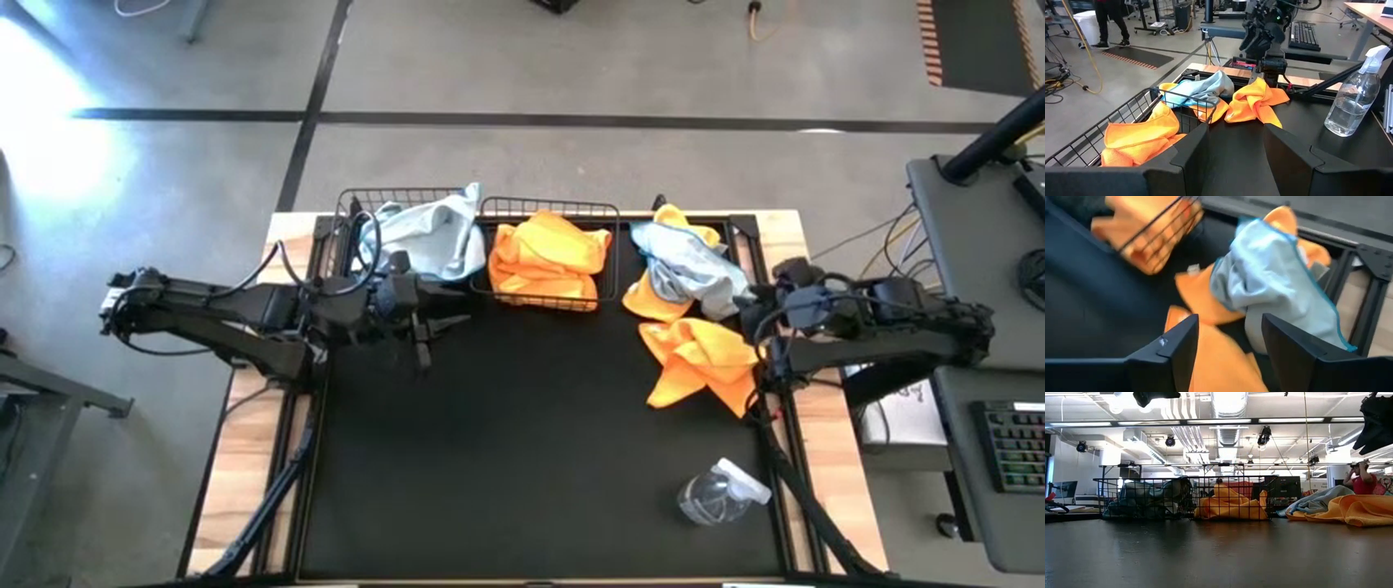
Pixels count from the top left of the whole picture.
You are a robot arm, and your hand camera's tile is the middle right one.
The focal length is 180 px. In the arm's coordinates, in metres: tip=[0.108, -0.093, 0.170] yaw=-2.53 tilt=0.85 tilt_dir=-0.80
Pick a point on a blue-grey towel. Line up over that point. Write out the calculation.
Blue-grey towel: pixel (1284, 278)
Spot straight below the gripper: (1245, 357)
Error right in the image ≈ 0.063 m
Error up in the image ≈ 0.104 m
Image right, in the arm's axes = (cos(yaw), sin(yaw)) = (cos(-2.53), sin(-2.53)) = (-0.819, -0.574)
Image up, in the arm's axes = (-sin(yaw), cos(yaw)) = (0.574, -0.819)
Move = error right × image right + error up × image up = 0.063 × (-0.819, -0.574) + 0.104 × (0.574, -0.819) = (0.008, -0.121) m
New position = tip + move = (0.108, -0.093) + (0.008, -0.121) = (0.116, -0.214) m
Length of the move = √(0.008² + (-0.121)²) = 0.121 m
Lined up already (within 0.02 m)? 0.121 ≥ 0.02, so no
